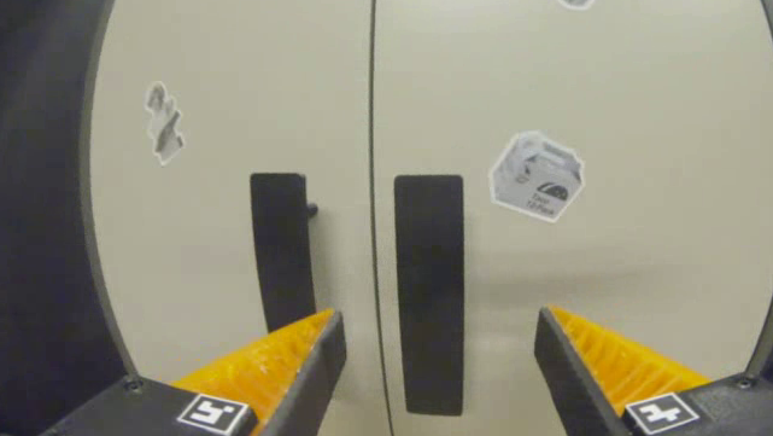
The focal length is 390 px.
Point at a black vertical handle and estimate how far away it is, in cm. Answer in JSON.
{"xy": [428, 196], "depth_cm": 16.7}
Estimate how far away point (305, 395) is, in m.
0.093
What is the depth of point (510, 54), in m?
0.193
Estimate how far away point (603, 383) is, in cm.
8.6
